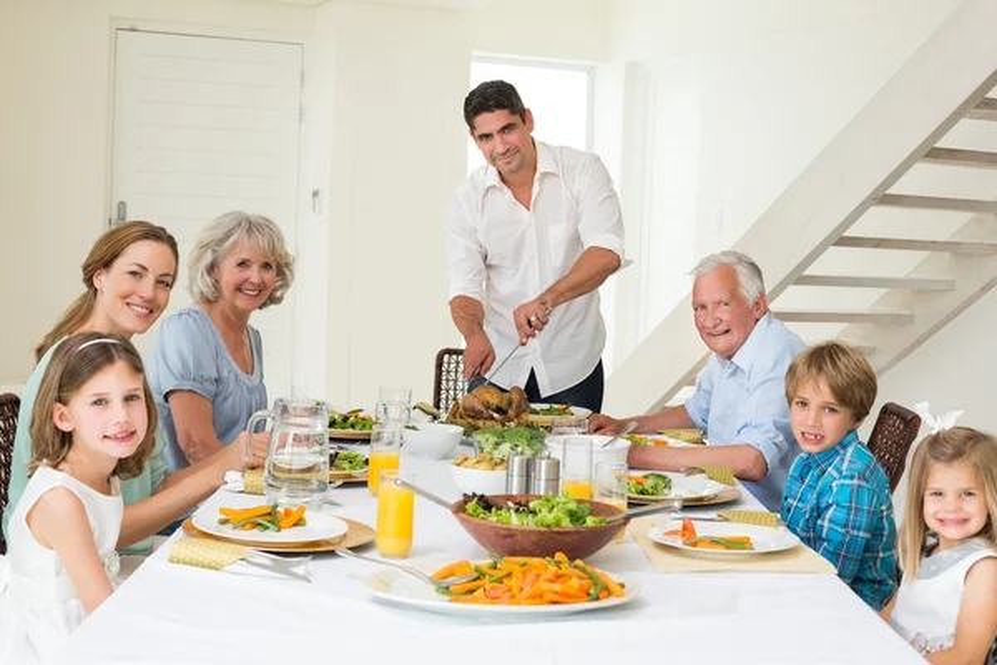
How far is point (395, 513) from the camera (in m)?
1.73
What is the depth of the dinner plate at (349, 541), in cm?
177.0
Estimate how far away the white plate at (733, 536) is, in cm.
187.2
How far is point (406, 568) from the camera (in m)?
1.54
